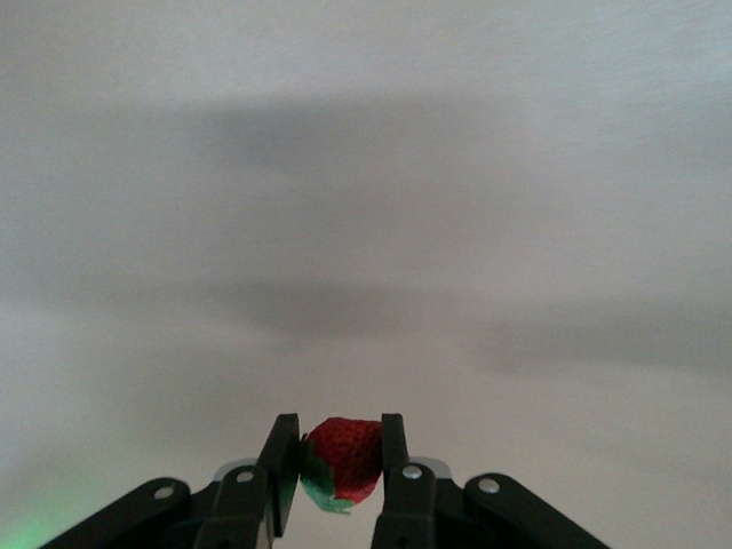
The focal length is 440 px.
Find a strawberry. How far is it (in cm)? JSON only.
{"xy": [341, 451], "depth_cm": 13.9}
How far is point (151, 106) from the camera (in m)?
0.246
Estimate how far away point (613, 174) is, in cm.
20.3
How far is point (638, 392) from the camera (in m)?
0.240
